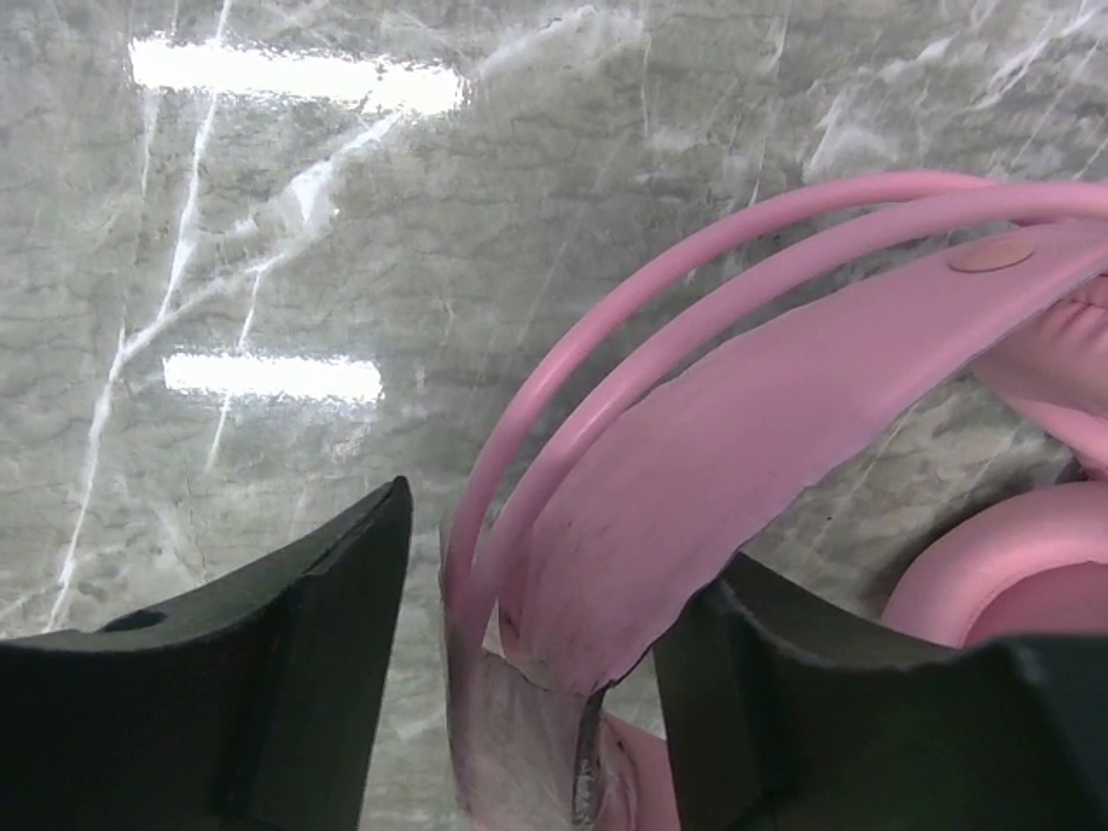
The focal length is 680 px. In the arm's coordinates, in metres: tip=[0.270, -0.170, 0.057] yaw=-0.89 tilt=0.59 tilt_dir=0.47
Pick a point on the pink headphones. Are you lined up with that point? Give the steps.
Pink headphones: at (586, 561)
Spot straight below the gripper: (524, 500)
Error right in the image ≈ 0.006 m
Error up in the image ≈ 0.007 m (measured in the arm's xy plane; from this camera angle, the point appears below the landing spot)
Image right, in the arm's axes = (cos(yaw), sin(yaw)) = (cos(-0.89), sin(-0.89)) = (0.629, -0.777)
Image up, in the arm's axes = (-sin(yaw), cos(yaw)) = (0.777, 0.629)
Move = error right × image right + error up × image up = 0.006 × (0.629, -0.777) + 0.007 × (0.777, 0.629) = (0.009, 0.000) m
New position = tip + move = (0.270, -0.170) + (0.009, 0.000) = (0.279, -0.170) m
Length of the move = √(0.009² + 0.000²) = 0.009 m
Lined up (within 0.02 m)? 0.009 < 0.02, so yes
